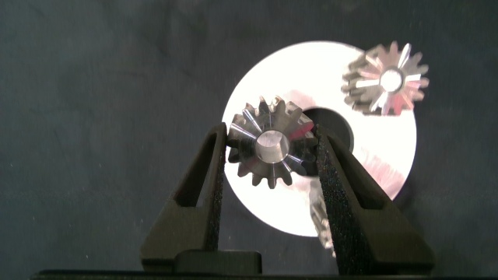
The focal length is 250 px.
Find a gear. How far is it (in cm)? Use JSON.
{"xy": [386, 81], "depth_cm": 14.1}
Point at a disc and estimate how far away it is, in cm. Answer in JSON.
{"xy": [298, 75], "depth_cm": 16.7}
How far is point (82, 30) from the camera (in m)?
0.177
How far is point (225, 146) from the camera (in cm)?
10.8
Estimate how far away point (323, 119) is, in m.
0.178
